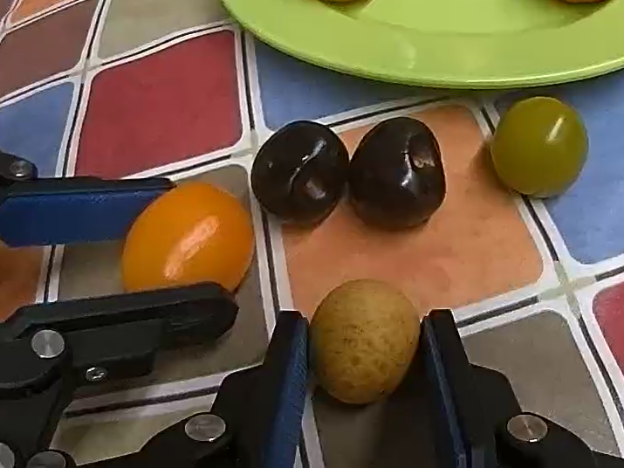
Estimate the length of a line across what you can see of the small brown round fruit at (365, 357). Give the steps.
Physical size ≈ 2.9 cm
Edge pixels: (365, 278), (365, 405)
Apparent size = 405 − 278 = 127 px
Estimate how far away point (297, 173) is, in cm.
14.2
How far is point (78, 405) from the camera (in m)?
0.127
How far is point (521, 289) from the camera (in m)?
0.136
